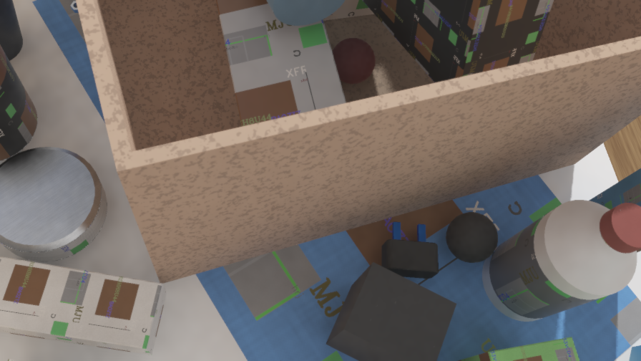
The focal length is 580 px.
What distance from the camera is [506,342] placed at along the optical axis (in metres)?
0.49

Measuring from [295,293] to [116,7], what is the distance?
1.034 ft

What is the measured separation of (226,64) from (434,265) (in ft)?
0.86

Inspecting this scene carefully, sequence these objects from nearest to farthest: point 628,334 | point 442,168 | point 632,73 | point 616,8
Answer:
point 632,73 < point 442,168 < point 616,8 < point 628,334

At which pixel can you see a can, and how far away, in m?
(49, 204), 0.436 m

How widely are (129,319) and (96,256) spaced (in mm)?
77

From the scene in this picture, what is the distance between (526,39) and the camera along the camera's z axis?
390mm

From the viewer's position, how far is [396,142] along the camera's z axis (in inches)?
13.64

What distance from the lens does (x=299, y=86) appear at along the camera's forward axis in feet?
1.32

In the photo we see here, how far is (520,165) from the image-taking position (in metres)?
0.50

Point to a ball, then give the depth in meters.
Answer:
[471, 237], 0.475 meters

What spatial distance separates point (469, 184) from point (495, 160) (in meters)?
0.05

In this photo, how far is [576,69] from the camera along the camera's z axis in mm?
334

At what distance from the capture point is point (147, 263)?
1.527 ft

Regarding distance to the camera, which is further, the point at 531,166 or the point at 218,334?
the point at 531,166

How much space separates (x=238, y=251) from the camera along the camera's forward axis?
17.62 inches

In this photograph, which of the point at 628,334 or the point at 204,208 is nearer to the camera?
the point at 204,208

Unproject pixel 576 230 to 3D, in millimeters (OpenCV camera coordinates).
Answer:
(173, 34, 395)

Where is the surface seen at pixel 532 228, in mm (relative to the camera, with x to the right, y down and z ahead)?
(159, 36, 438)

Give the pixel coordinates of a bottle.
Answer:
(564, 260)
